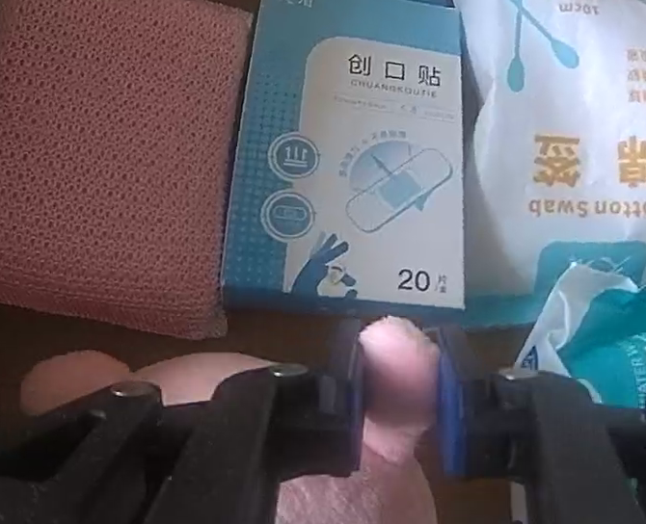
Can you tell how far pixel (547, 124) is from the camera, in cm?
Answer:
About 22.1 centimeters
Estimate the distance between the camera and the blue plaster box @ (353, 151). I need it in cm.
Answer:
About 21.7 centimeters
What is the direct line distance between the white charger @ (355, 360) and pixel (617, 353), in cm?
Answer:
No white charger in view
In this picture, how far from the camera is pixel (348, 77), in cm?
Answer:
About 22.4 centimeters
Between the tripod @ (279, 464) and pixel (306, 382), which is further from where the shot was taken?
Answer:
Tripod not visible
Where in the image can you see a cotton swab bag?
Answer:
(584, 132)
